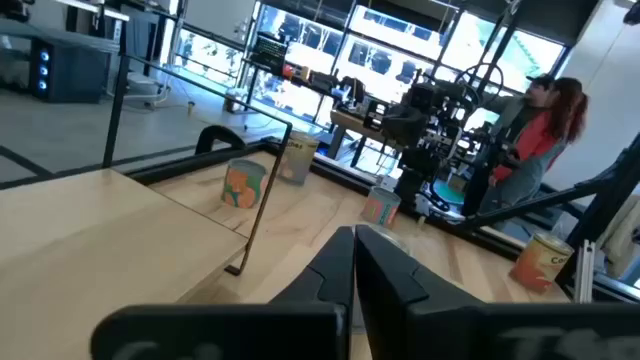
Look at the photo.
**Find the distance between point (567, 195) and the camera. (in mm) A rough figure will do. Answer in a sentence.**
Point (567, 195) lies at roughly 657 millimeters from the camera.

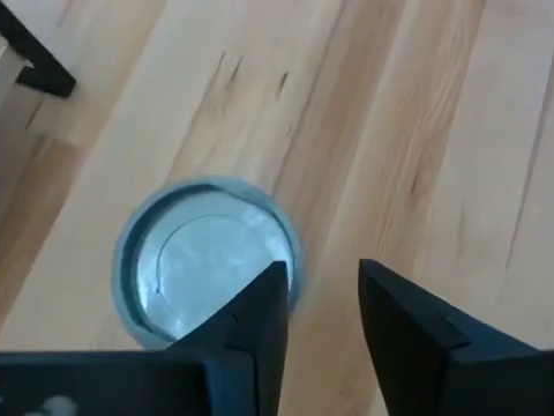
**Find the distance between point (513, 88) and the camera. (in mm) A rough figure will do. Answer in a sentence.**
Point (513, 88) lies at roughly 201 millimeters from the camera.

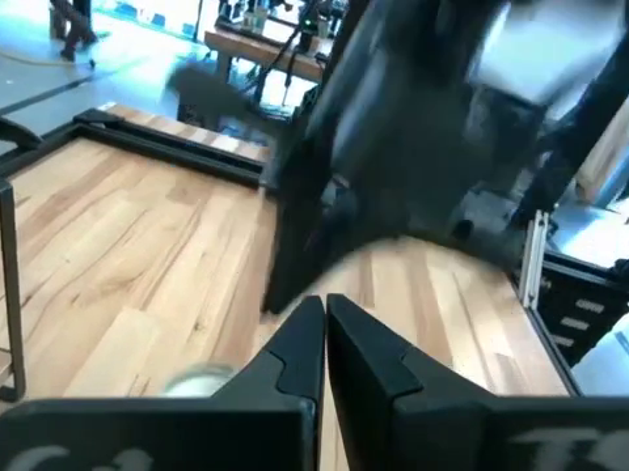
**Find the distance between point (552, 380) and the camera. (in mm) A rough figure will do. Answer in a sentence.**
Point (552, 380) lies at roughly 514 millimeters from the camera.

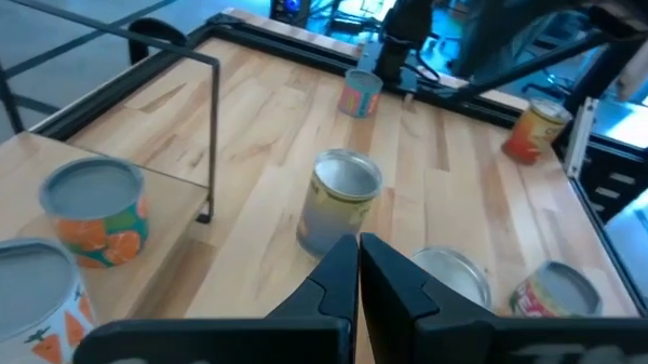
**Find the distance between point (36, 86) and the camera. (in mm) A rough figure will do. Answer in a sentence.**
Point (36, 86) lies at roughly 1806 millimeters from the camera.

